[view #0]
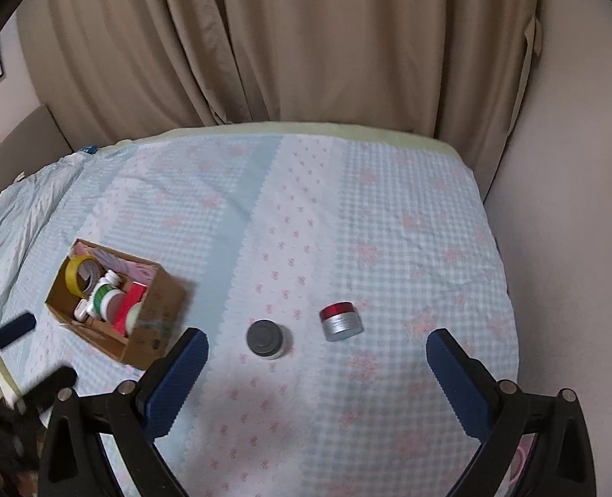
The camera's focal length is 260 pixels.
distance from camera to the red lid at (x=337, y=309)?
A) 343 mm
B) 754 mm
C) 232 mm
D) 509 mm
A
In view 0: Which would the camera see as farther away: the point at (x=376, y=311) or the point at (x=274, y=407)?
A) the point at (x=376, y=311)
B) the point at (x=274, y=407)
A
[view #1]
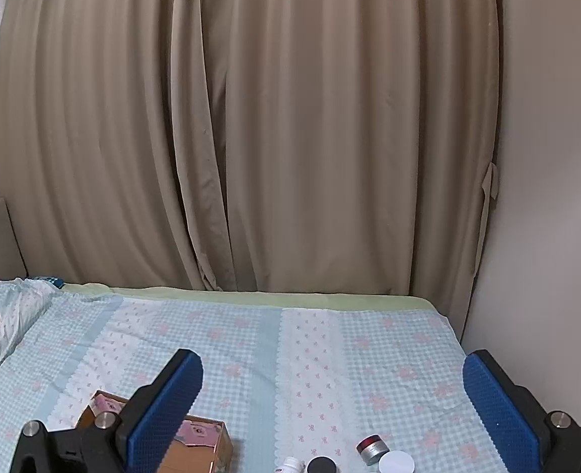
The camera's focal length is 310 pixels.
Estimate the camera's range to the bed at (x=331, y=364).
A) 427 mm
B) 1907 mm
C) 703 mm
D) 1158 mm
C
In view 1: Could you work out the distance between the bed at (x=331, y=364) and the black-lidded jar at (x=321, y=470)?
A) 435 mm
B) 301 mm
B
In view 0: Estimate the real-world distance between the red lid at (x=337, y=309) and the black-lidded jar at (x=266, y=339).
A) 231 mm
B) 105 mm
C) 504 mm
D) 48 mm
B
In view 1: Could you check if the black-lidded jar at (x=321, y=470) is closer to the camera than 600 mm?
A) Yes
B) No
A
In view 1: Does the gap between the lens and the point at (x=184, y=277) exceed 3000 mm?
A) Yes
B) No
B
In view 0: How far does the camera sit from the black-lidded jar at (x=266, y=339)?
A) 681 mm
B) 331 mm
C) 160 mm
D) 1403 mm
B
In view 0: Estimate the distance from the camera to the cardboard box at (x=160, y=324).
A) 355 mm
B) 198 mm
A
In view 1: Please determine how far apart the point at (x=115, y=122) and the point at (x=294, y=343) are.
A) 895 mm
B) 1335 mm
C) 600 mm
A
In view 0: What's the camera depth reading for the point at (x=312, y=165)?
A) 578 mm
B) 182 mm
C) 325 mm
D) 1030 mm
A
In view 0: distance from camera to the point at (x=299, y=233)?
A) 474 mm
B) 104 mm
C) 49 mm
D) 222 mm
A
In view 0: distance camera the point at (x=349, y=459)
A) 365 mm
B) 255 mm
B
